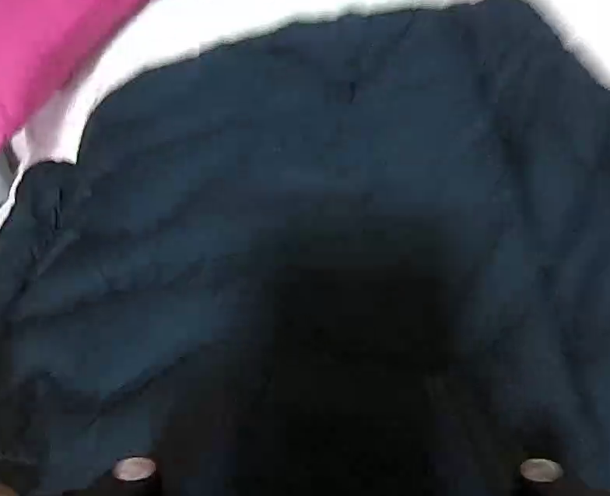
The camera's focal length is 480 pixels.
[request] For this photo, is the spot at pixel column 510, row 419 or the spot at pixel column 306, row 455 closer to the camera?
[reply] the spot at pixel column 510, row 419
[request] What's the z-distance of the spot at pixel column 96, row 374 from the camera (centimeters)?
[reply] 22.5 centimetres
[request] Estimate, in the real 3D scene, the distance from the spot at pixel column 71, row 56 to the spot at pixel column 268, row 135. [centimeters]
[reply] 41.1 centimetres
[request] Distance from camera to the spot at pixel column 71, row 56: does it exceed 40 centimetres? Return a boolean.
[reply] true
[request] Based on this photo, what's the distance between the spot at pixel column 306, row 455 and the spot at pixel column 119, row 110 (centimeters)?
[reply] 27.1 centimetres
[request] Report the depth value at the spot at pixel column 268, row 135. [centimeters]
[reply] 26.5 centimetres
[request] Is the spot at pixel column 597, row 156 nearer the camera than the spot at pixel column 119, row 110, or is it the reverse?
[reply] the spot at pixel column 597, row 156
